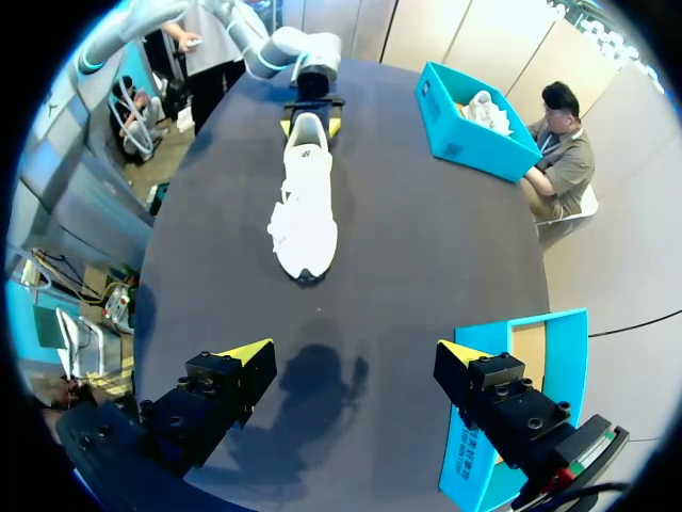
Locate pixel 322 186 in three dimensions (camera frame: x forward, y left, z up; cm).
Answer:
(33.2, 5.3, 11.8)

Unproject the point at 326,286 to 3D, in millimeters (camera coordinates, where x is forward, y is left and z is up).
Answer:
(366, 49, -39)

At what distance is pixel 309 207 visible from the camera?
320 millimetres

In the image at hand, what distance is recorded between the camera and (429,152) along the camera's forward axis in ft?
1.650

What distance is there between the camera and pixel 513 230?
1.548 feet

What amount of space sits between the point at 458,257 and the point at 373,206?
0.199 meters

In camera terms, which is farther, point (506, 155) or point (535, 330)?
point (506, 155)

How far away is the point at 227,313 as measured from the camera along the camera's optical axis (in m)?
0.326

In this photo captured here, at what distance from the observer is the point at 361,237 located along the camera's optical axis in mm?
402

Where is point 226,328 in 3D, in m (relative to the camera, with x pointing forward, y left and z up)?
(0.318, 0.217, -0.109)

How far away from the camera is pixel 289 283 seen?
1.176 ft

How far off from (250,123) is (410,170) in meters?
0.430

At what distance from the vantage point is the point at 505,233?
464mm

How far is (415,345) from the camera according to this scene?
0.356m

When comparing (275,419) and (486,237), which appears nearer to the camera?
(275,419)

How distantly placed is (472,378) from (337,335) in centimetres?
28.9

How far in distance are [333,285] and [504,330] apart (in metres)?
0.274

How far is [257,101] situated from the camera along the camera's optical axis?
49.2 cm

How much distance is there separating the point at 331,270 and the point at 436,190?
295mm

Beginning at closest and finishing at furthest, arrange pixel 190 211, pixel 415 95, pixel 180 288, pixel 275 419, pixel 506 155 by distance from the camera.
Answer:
pixel 275 419 < pixel 180 288 < pixel 190 211 < pixel 506 155 < pixel 415 95

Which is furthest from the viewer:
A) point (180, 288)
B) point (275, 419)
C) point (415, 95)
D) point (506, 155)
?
point (415, 95)

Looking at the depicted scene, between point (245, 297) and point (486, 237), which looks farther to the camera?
point (486, 237)

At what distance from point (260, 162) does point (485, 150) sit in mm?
534
